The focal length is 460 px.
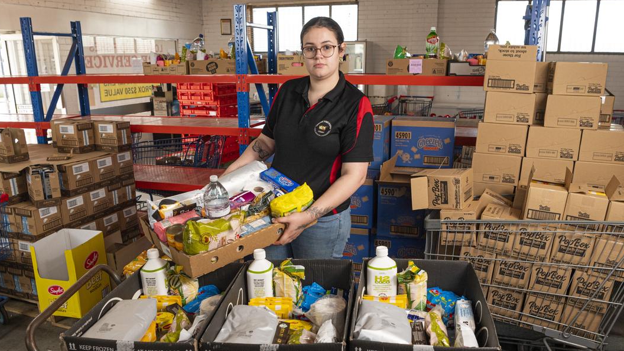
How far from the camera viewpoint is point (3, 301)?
343 centimetres

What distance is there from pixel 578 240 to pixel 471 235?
52 centimetres

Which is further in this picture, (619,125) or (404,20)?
(404,20)

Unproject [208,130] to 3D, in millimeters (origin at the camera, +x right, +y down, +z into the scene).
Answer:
(-1020, -439, 4525)

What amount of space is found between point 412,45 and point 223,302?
37.3ft

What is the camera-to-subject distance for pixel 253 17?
13.5 m

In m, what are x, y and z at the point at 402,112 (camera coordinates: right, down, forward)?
(2.04, -1.41, 10.21)

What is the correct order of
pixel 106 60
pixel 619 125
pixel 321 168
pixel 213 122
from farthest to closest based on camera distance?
pixel 106 60 > pixel 213 122 > pixel 619 125 > pixel 321 168

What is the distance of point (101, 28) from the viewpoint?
10093mm

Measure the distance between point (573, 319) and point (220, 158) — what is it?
445cm

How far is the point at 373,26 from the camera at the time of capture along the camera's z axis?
1208cm

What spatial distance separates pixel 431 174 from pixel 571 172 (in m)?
0.88

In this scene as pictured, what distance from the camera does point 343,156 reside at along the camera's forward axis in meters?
2.07

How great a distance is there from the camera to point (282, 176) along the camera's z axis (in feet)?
6.58

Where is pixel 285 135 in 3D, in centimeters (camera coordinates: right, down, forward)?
(-12, -19, 212)

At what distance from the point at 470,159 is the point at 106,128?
3.38 meters

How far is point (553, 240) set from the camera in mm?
2300

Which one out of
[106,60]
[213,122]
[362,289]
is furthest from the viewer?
[106,60]

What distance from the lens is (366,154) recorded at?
2051 mm

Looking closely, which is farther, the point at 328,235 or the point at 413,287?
the point at 328,235

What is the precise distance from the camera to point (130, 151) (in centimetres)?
451

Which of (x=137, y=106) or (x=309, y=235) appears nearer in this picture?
(x=309, y=235)

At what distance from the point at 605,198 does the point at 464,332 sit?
1546 mm
